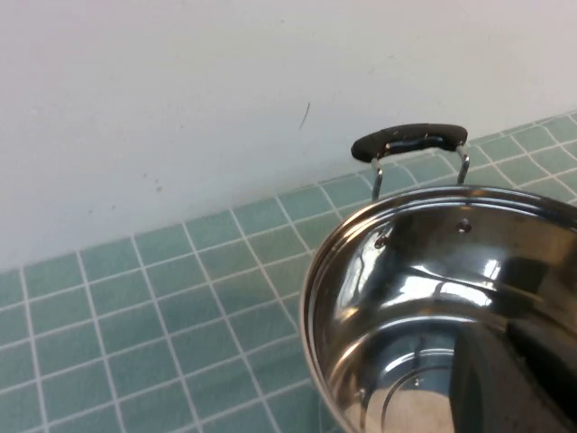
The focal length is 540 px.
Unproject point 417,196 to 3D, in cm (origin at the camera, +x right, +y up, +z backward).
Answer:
(9.4, 2.0, -38.8)

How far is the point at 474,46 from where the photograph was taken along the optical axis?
1.856ft

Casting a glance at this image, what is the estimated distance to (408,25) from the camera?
510mm

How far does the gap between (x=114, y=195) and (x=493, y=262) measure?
0.328 metres

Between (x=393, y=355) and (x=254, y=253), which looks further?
(x=254, y=253)

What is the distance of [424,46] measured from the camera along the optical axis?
0.537 metres

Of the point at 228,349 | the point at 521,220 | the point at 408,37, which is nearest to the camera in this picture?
the point at 521,220

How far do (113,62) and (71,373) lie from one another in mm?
241

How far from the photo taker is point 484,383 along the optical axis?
3.40 inches

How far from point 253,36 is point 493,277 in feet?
0.881

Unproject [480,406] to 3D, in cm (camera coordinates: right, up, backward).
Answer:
(3.0, -2.8, -8.5)

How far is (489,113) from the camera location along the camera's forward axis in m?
0.658

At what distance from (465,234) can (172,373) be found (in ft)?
0.810

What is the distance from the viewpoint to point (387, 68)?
1.757 ft

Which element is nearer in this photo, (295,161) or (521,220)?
(521,220)

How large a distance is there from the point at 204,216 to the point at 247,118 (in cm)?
12.0

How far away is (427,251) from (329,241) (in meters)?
0.094

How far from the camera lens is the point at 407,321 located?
0.424 metres

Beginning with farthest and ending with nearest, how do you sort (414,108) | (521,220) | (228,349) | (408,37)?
1. (414,108)
2. (408,37)
3. (228,349)
4. (521,220)

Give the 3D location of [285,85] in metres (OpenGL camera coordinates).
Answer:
(0.000, 0.127, -0.497)

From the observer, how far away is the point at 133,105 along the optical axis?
17.52 inches

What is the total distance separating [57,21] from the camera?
375mm

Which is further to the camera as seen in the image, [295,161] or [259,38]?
[295,161]
